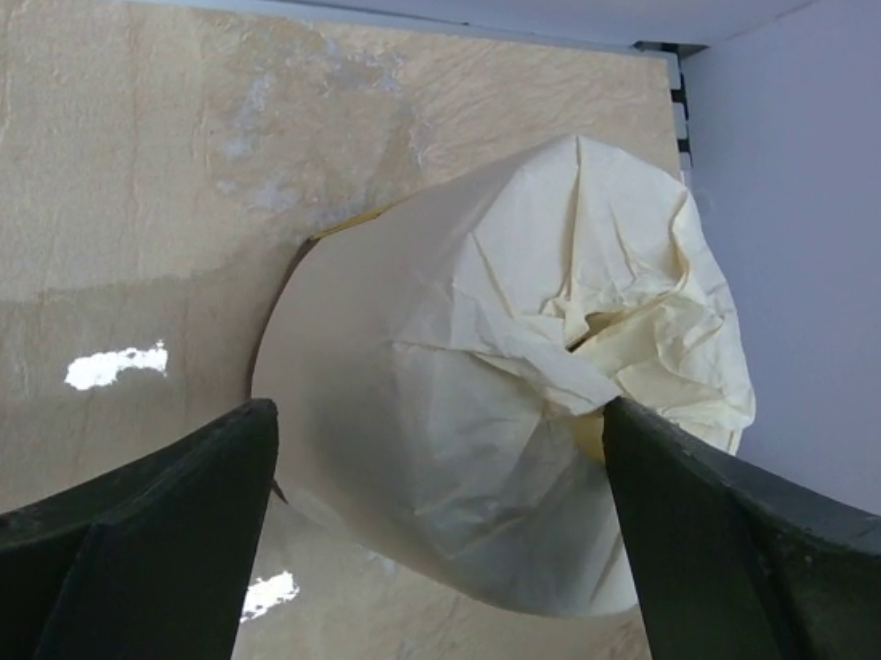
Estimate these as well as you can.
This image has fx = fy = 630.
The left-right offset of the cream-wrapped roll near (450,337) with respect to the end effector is 3 mm to the right.
